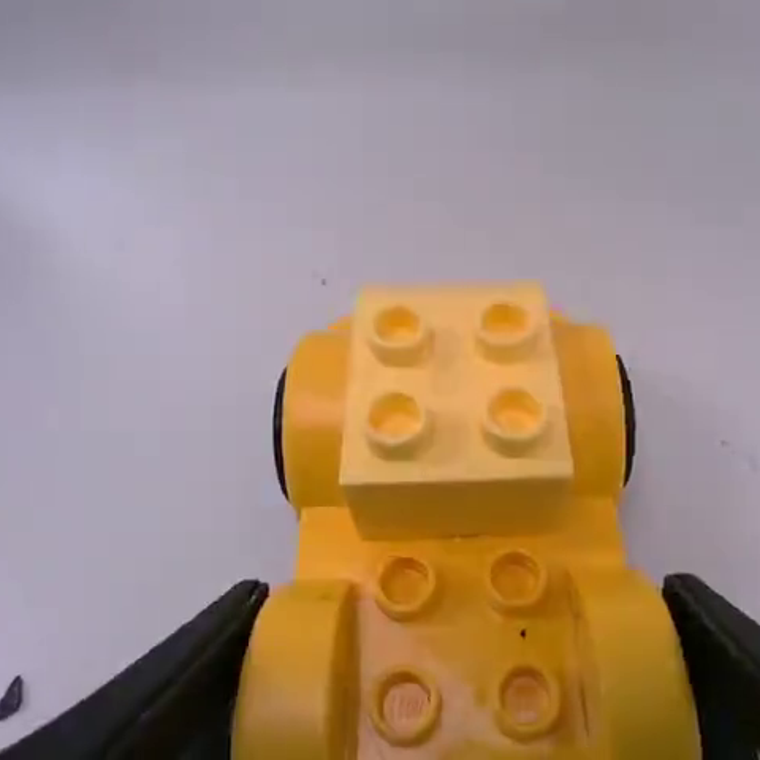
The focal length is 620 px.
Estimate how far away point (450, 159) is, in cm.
19.1
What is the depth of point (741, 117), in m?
0.20
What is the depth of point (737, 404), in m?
0.14
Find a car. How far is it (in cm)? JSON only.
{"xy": [463, 556], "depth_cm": 8.6}
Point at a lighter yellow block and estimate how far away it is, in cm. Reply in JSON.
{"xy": [453, 380], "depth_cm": 8.7}
